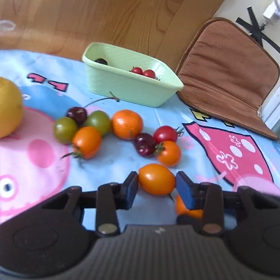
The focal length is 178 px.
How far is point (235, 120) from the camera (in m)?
0.39
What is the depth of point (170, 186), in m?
0.15
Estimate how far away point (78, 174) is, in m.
0.15
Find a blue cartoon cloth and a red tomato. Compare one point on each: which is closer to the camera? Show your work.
Blue cartoon cloth: at (112, 161), depth ≈ 17.6 cm
Red tomato: at (165, 134), depth ≈ 21.2 cm
Compare the depths: 17.6 < 21.2
Answer: blue cartoon cloth
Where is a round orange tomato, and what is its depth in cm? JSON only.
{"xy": [169, 153], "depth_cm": 19.0}
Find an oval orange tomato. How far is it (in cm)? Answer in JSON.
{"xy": [156, 182], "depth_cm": 14.3}
